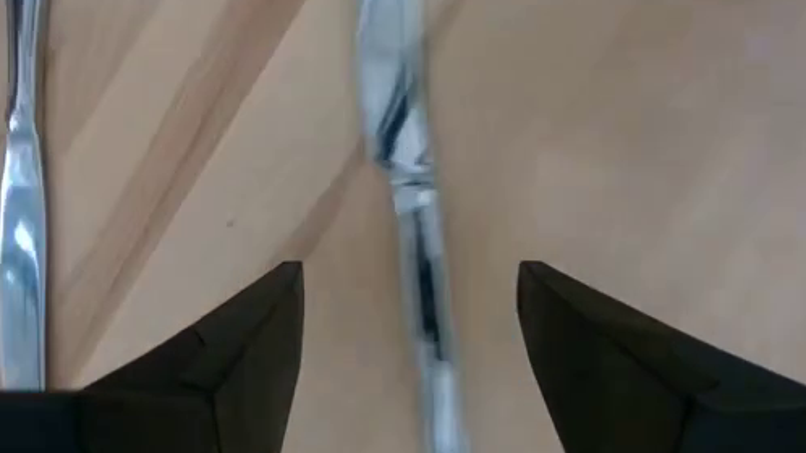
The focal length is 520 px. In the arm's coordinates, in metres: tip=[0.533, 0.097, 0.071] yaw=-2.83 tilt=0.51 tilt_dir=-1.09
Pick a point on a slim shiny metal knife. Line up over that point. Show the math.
Slim shiny metal knife: at (403, 209)
Where the gripper would land: (409, 281)
Offset right in the picture ≈ -0.002 m
Offset up in the picture ≈ 0.024 m
Picture right, in the arm's axes = (cos(yaw), sin(yaw)) = (cos(-2.83), sin(-2.83)) = (-0.952, -0.307)
Picture up, in the arm's axes = (-sin(yaw), cos(yaw)) = (0.307, -0.952)
Move = offset right × picture right + offset up × picture up = -0.002 × (-0.952, -0.307) + 0.024 × (0.307, -0.952) = (0.009, -0.022) m
New position = tip + move = (0.533, 0.097) + (0.009, -0.022) = (0.542, 0.075) m
Distance to move = √(0.009² + (-0.022)²) = 0.024 m
Lined up already (within 0.02 m)? 0.024 ≥ 0.02, so no
